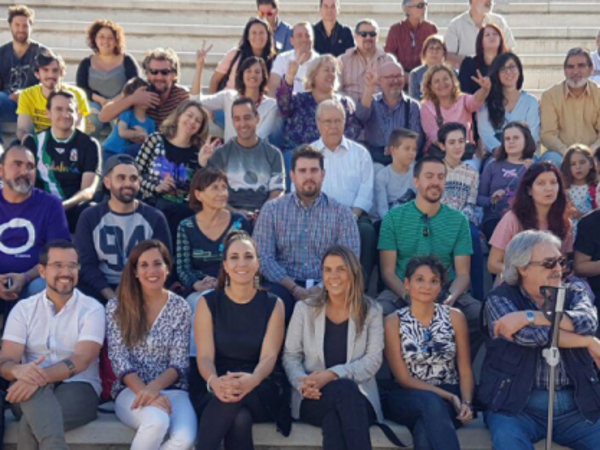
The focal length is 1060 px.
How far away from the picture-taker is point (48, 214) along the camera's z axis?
20.2 ft

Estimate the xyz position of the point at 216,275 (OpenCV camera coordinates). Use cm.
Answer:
(-48, 29, 611)

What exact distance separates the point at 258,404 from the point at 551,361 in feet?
4.53

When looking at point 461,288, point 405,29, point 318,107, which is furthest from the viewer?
point 405,29

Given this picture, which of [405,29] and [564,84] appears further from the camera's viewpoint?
[405,29]

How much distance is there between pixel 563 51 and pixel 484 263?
4.59 m

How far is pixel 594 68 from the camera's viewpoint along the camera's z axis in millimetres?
8554

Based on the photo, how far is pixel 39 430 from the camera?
190 inches

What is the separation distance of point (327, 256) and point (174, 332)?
33.2 inches

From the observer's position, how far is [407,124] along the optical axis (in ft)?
25.4

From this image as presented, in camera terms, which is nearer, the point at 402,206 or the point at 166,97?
the point at 402,206

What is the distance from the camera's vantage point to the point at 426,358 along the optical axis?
5215mm

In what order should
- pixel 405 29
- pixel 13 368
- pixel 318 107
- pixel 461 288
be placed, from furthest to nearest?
pixel 405 29
pixel 318 107
pixel 461 288
pixel 13 368

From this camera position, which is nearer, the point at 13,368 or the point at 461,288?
the point at 13,368

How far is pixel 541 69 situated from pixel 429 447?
5.89m

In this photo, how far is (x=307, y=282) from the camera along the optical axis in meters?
5.98

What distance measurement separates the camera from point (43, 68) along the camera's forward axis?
7721mm

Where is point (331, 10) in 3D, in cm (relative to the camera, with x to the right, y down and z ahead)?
(28, -188, 947)

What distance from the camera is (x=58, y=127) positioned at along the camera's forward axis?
7001 millimetres

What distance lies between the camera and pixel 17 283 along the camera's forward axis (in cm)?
585

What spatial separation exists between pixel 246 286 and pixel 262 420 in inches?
26.3

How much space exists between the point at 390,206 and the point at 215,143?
1232 mm

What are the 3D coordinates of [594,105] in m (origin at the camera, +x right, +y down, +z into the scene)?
(2.13, -0.86, 7.77)
